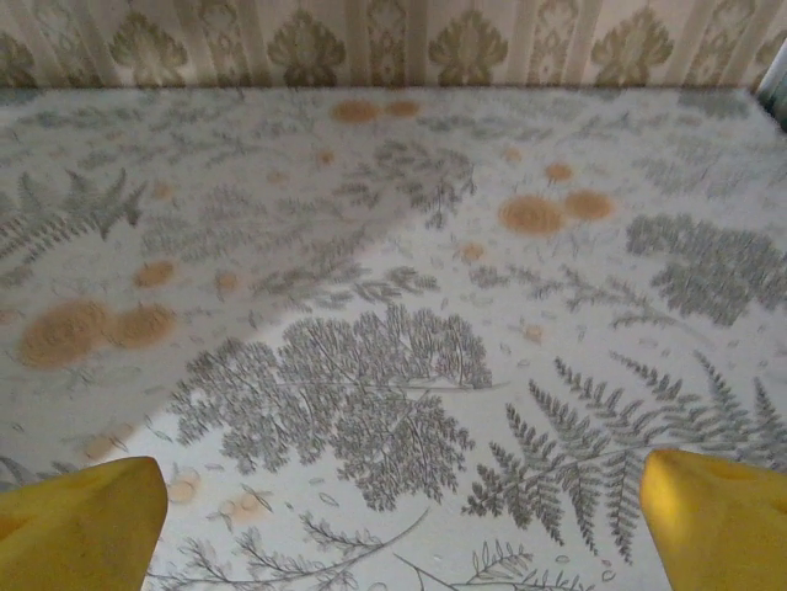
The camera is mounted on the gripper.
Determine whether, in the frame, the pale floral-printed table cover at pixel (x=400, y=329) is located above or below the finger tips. Above
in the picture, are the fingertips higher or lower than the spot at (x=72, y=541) Higher
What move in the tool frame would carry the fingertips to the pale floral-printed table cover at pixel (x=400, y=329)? 0.2 centimetres to the right; 5.3 centimetres down; 15.5 centimetres forward
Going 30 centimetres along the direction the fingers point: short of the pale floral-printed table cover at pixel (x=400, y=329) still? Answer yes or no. No
